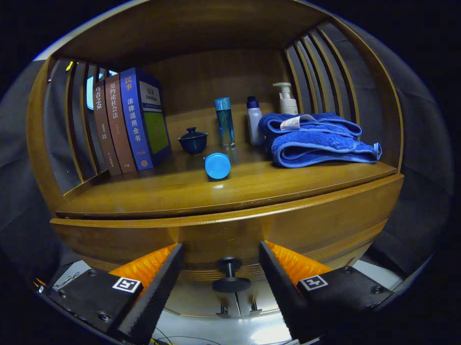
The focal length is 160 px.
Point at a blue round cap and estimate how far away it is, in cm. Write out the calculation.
Location: (217, 166)
Edges: (205, 166), (230, 166)
Span in the image = 230 - 205 = 25 px
Real span ~ 3.0 cm
Distance from the camera = focal length * real span / span in the image = 160 * 3.0 / 25 = 19.2 cm
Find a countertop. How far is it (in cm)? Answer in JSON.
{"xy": [217, 192], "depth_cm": 16.4}
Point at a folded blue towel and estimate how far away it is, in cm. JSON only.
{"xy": [319, 139], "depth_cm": 17.3}
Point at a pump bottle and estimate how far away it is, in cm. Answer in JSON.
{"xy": [286, 98], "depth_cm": 32.5}
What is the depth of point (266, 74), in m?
0.366
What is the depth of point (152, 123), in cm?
34.4
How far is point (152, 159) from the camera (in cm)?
32.9
